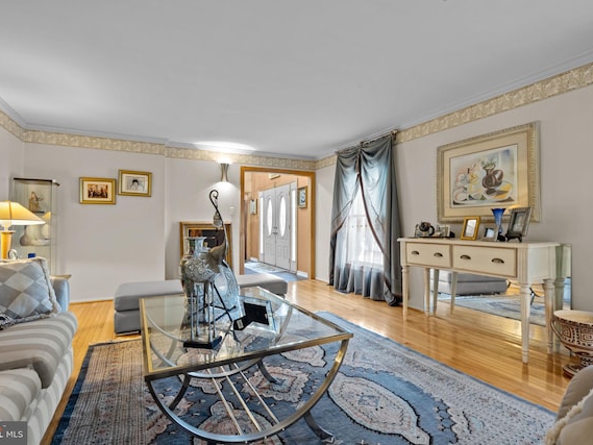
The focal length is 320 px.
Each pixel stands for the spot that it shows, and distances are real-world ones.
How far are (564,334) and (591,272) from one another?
56 centimetres

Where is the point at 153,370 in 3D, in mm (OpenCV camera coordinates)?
(-531, 550, 1182)

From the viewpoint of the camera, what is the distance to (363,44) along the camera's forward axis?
2312 millimetres

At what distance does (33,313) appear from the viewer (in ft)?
6.28

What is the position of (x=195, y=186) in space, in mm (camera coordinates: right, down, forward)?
(-1625, -583, 5117)

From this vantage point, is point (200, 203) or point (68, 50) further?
point (200, 203)

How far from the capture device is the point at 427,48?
2.37 metres

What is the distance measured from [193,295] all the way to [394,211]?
3057 millimetres

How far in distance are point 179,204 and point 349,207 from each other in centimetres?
267

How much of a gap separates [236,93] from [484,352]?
125 inches

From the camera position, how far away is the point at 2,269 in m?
1.95

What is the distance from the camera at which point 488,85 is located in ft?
9.94

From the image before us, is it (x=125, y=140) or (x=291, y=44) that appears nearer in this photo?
(x=291, y=44)

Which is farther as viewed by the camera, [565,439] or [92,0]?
[92,0]

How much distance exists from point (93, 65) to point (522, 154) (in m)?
3.73

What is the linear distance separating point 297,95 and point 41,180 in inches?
131

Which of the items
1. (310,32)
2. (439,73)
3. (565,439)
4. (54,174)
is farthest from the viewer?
(54,174)

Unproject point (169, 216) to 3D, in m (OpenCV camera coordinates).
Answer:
(-1.98, -0.10, 4.95)

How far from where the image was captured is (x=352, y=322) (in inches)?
135

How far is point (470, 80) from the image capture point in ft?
9.59

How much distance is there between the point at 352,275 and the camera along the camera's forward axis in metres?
4.94

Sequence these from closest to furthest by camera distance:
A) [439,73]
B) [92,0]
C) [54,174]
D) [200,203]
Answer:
1. [92,0]
2. [439,73]
3. [54,174]
4. [200,203]

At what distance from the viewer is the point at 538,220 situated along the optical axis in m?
2.79
